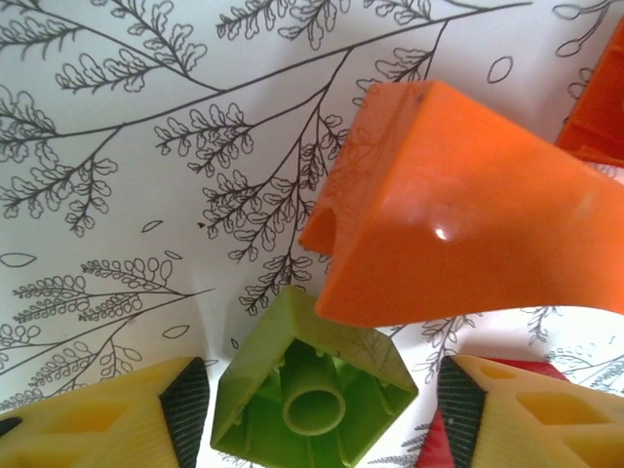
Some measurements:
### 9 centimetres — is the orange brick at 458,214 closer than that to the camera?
yes

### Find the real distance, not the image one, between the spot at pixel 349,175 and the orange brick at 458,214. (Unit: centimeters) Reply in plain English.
roughly 2.1 centimetres

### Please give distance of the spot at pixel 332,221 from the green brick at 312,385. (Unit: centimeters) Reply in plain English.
roughly 3.3 centimetres

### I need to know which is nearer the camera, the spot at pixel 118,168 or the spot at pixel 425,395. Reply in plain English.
That would be the spot at pixel 118,168.

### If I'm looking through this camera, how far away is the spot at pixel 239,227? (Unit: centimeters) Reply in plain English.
Maybe 8.5 centimetres.

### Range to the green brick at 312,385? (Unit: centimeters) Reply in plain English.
The green brick at 312,385 sits about 7.6 centimetres away.

